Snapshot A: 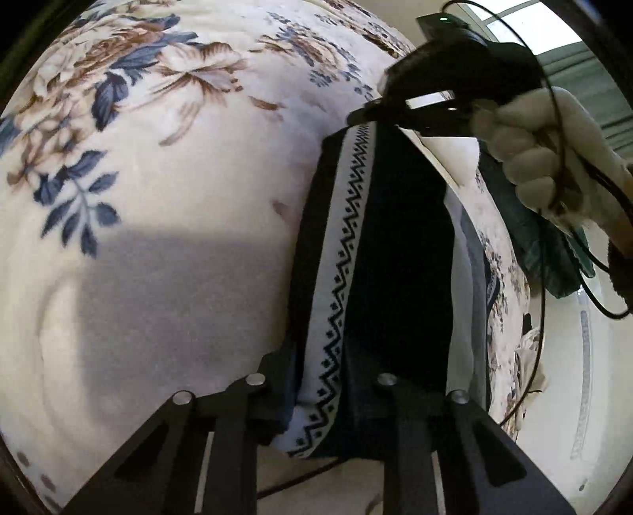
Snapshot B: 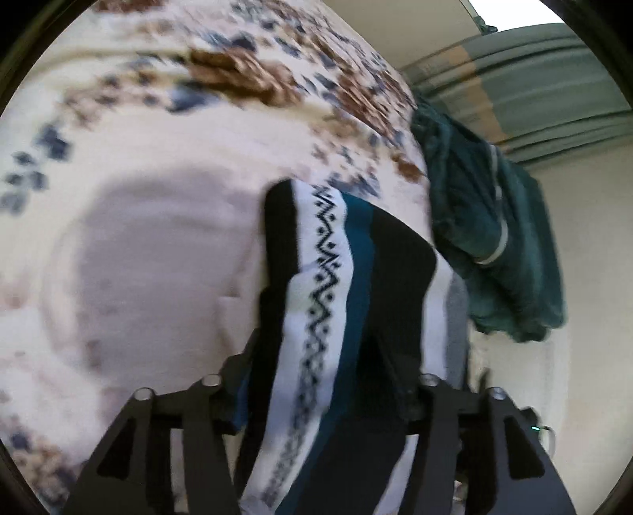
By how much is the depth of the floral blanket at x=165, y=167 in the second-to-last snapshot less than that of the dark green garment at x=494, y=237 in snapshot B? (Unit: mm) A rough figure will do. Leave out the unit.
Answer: 263
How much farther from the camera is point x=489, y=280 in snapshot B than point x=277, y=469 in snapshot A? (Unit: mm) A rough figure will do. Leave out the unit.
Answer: 362
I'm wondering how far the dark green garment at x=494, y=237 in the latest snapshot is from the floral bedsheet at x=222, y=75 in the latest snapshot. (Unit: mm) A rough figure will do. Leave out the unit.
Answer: 491
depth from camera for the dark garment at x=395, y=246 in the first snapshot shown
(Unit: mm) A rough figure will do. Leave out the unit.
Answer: 140
